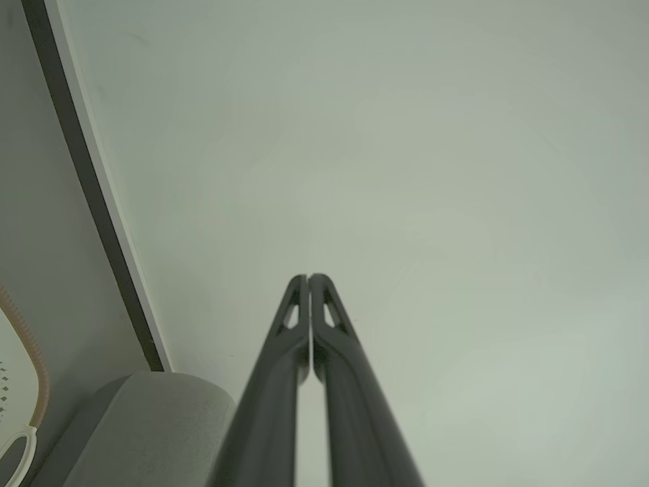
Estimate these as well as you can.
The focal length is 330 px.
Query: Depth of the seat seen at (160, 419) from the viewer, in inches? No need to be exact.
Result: Approximately 23 inches.
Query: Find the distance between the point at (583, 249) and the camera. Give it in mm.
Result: 746 millimetres, roughly.
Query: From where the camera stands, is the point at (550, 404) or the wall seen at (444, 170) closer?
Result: The wall seen at (444, 170) is closer.
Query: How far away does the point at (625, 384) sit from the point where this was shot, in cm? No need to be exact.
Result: The depth is 95 centimetres.
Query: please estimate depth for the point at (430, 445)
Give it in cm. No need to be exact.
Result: 110 centimetres or so.
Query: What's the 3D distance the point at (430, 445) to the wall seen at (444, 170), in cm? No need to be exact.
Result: The distance is about 94 centimetres.
